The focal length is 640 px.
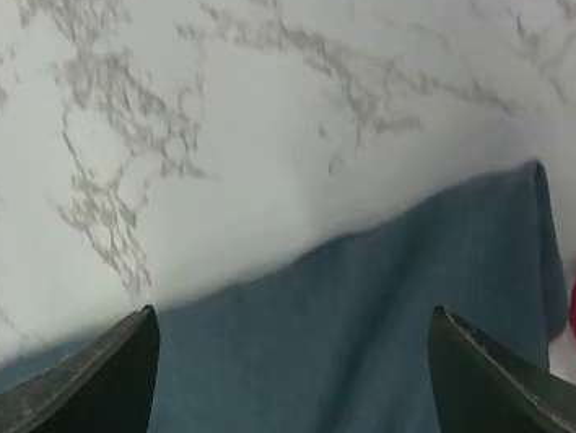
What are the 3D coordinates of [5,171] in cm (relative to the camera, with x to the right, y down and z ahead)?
(-11.2, -1.8, 25.4)

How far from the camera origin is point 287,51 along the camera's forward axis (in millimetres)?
214

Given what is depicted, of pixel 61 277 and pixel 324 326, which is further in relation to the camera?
pixel 61 277

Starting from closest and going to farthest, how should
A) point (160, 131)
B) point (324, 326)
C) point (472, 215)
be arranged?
point (472, 215)
point (324, 326)
point (160, 131)

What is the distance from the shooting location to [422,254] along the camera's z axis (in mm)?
194

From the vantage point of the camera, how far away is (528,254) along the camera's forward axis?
7.10 inches

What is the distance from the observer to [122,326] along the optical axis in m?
0.132

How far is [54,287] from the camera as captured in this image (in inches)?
9.73

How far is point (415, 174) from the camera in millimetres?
200

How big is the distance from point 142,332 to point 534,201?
0.115 metres

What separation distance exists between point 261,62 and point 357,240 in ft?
0.224

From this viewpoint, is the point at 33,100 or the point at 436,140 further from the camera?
the point at 33,100

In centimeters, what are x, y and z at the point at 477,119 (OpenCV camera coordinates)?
(5.8, -2.9, 19.3)

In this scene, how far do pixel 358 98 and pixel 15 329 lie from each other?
163mm

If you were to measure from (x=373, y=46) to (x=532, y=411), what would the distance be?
0.143 metres

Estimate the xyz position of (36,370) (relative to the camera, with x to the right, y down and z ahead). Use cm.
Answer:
(-9.9, 6.1, 25.0)

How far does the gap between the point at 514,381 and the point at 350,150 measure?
0.120 metres

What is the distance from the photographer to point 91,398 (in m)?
0.101

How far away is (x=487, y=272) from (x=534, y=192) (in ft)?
0.087

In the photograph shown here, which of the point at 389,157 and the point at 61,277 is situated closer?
the point at 389,157

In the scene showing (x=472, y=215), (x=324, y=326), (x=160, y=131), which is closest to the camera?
(x=472, y=215)

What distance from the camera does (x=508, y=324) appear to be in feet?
0.597

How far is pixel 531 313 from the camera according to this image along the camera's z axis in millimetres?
180
